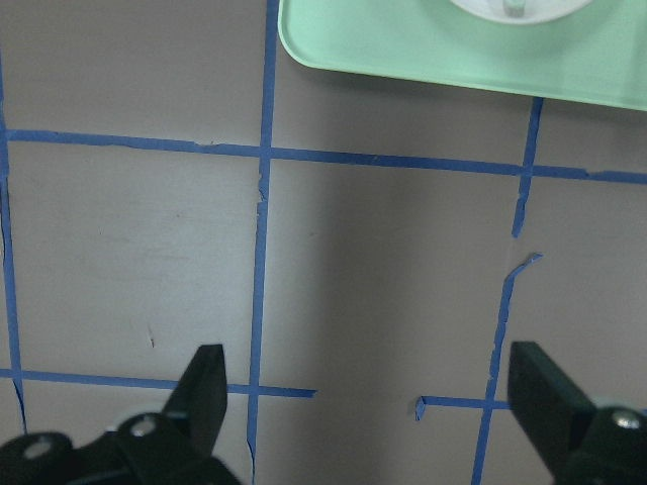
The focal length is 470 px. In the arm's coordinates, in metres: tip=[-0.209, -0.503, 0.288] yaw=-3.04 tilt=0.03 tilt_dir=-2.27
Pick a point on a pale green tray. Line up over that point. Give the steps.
Pale green tray: pixel (584, 56)
Spot straight below the gripper: (343, 226)
Offset right in the image ≈ 0.209 m
Offset up in the image ≈ 0.146 m
Image right, in the arm's axes = (cos(yaw), sin(yaw)) = (cos(-3.04), sin(-3.04)) = (-0.995, -0.101)
Image up, in the arm's axes = (-sin(yaw), cos(yaw)) = (0.101, -0.995)
Move = offset right × image right + offset up × image up = 0.209 × (-0.995, -0.101) + 0.146 × (0.101, -0.995) = (-0.193, -0.166) m
Target = tip + move = (-0.209, -0.503) + (-0.193, -0.166) = (-0.402, -0.669) m
Distance to move = √((-0.193)² + (-0.166)²) = 0.255 m
Lined up before the move (within 0.02 m)? 0.255 ≥ 0.02, so no
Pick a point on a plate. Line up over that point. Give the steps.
Plate: pixel (520, 17)
Spot straight below the gripper: (343, 226)
Offset right in the image ≈ 0.150 m
Offset up in the image ≈ 0.177 m
Image right, in the arm's axes = (cos(yaw), sin(yaw)) = (cos(-3.04), sin(-3.04)) = (-0.995, -0.101)
Image up, in the arm's axes = (-sin(yaw), cos(yaw)) = (0.101, -0.995)
Move = offset right × image right + offset up × image up = 0.150 × (-0.995, -0.101) + 0.177 × (0.101, -0.995) = (-0.131, -0.191) m
Target = tip + move = (-0.209, -0.503) + (-0.131, -0.191) = (-0.340, -0.694) m
Distance to move = √((-0.131)² + (-0.191)²) = 0.232 m
Lined up before the move (within 0.02 m)? 0.232 ≥ 0.02, so no
